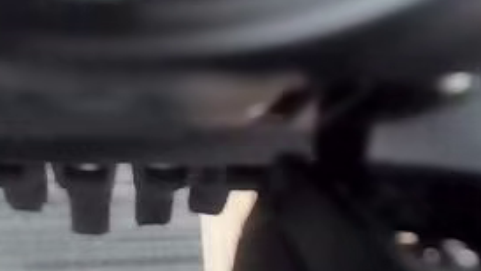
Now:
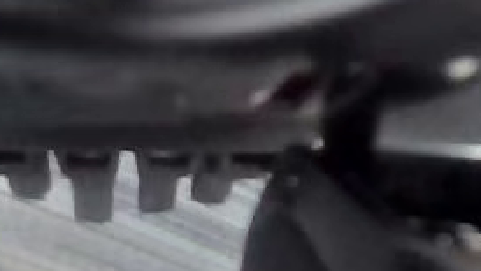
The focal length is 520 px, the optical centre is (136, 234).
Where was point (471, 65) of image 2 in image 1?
moved
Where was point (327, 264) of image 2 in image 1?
on the gripper
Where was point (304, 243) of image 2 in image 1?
on the gripper
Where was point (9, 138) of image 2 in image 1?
on the gripper
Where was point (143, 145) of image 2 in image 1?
on the gripper
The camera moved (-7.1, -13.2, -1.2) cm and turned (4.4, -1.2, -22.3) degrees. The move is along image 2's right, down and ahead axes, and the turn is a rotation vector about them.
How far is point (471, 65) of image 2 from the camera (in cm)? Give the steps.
Same point in image 1: it moved, so can't triangulate
Depth by eye ~ 5.5 cm
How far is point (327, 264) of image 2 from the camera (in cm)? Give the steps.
Same point in image 1: it moves with the camera, so can't triangulate
Depth by eye ~ 5.3 cm
